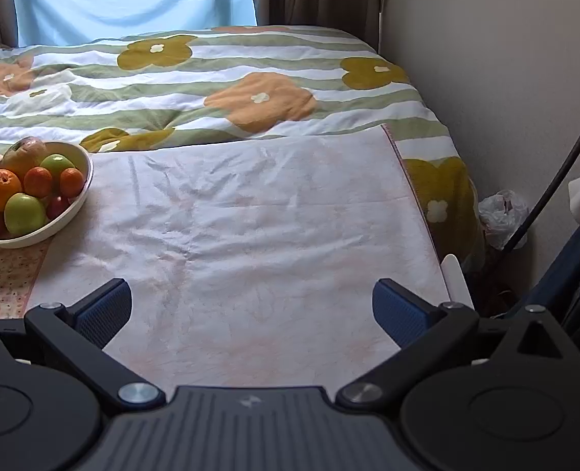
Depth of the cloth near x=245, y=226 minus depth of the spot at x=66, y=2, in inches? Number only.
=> -31.8
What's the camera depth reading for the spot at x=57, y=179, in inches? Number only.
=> 15.9
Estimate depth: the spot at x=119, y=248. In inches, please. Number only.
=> 15.6
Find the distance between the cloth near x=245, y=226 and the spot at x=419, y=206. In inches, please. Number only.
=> 8.5
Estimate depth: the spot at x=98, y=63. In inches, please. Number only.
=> 41.2
